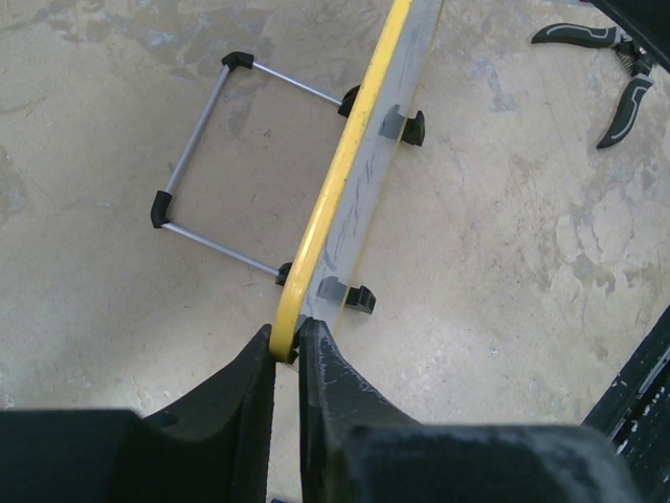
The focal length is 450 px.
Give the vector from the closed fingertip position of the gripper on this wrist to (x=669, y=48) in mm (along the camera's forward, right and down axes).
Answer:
(45, 154, -111)

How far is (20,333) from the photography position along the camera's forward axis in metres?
0.279

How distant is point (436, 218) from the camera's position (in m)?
0.377

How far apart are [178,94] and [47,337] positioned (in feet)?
0.642

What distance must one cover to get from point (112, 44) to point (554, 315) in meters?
0.417

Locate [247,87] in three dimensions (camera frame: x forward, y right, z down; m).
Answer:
(0.354, -0.070, -0.130)

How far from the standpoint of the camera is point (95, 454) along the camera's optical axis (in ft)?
0.105

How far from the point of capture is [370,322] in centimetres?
34.4

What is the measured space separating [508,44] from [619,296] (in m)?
0.256

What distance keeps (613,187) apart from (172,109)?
40.4 cm

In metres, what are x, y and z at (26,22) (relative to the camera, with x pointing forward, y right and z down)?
(0.317, -0.225, -0.167)

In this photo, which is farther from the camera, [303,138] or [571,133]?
[571,133]

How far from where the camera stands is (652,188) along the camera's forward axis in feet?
1.469

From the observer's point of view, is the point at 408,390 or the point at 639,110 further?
the point at 639,110

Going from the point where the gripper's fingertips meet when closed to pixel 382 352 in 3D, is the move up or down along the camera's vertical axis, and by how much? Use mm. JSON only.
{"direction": "down", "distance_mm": 51}

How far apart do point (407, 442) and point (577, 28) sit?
52.9cm

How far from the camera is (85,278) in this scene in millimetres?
295

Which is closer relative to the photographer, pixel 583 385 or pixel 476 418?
pixel 476 418

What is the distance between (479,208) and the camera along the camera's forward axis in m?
0.390

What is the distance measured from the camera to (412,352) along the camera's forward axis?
1.143ft

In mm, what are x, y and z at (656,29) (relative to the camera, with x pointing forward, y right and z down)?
(193, 135, -93)

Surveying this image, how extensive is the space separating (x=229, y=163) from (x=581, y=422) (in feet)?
1.165

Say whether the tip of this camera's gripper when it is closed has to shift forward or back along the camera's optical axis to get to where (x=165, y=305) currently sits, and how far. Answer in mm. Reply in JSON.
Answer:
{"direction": "forward", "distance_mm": 158}

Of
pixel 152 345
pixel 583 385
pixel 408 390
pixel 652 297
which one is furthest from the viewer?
pixel 652 297

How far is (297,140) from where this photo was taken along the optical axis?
357 millimetres

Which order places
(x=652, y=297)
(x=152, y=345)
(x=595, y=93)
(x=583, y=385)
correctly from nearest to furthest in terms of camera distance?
(x=152, y=345) → (x=583, y=385) → (x=652, y=297) → (x=595, y=93)

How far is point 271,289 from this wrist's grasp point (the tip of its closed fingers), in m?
0.183
